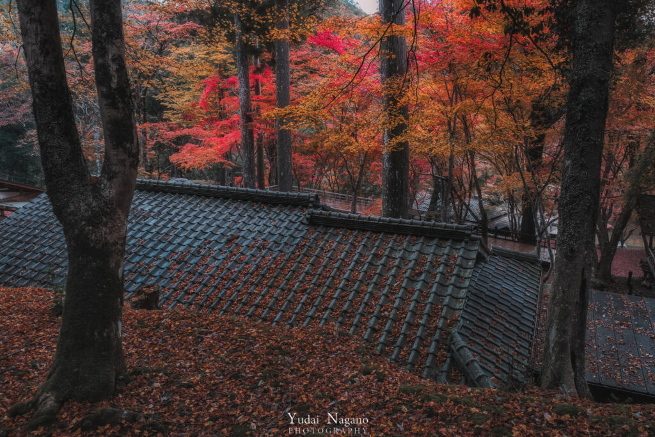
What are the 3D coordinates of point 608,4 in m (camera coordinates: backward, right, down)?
(-3.79, 3.07, -2.33)

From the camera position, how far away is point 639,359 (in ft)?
20.8

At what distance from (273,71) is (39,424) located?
19720 mm

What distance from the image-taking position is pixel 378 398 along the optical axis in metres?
3.42

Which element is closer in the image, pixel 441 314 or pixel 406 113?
pixel 441 314

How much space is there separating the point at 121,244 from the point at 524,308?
19.7 feet

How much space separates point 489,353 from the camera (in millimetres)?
4609

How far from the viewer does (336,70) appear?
1345cm

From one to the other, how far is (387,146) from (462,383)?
709 cm

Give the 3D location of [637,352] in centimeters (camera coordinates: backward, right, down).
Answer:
(-655, 586, 253)

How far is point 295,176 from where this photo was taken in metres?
26.7

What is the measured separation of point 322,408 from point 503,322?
349 centimetres

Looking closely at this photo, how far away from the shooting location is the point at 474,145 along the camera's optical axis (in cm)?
1149

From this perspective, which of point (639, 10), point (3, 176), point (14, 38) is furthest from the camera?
point (3, 176)

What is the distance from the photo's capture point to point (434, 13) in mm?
10914

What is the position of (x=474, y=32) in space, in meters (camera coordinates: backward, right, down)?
(-10.27, 4.36, -5.49)

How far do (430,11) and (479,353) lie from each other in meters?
10.3

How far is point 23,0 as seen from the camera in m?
2.81

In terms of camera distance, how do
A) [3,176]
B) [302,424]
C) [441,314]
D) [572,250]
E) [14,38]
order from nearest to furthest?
[302,424]
[572,250]
[441,314]
[14,38]
[3,176]

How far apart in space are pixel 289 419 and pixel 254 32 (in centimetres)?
1638

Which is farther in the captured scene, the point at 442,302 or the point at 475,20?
the point at 475,20

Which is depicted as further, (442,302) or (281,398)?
(442,302)

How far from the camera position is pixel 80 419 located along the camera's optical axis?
8.96 ft
